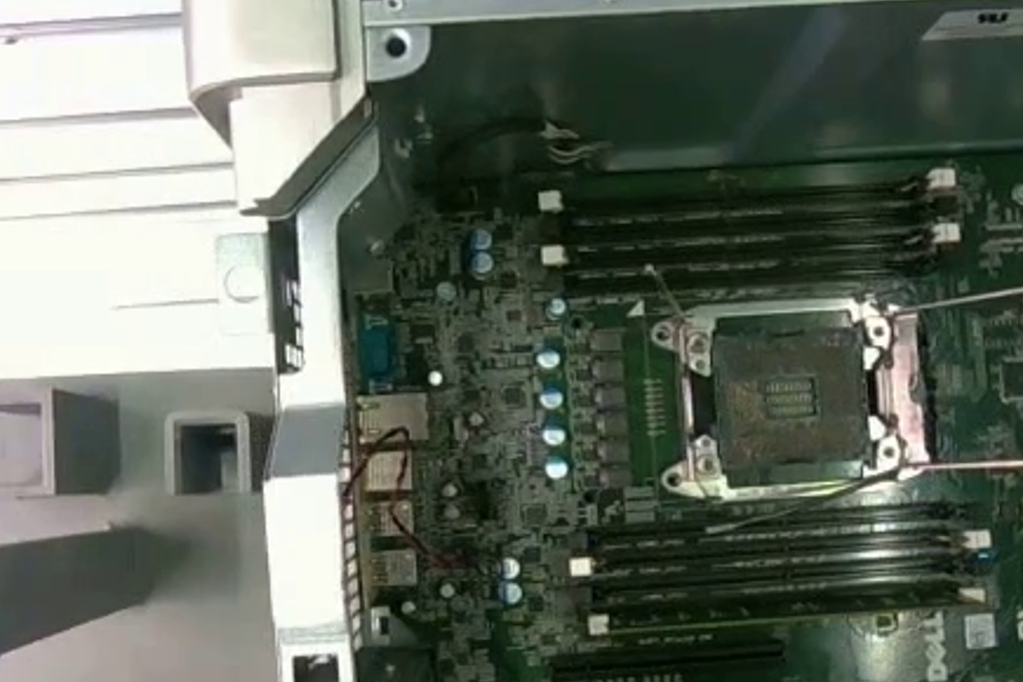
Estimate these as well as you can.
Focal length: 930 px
The real width of the CPU socket is roughly 92 mm.
The distance between the lens and the CPU socket is 358 mm.
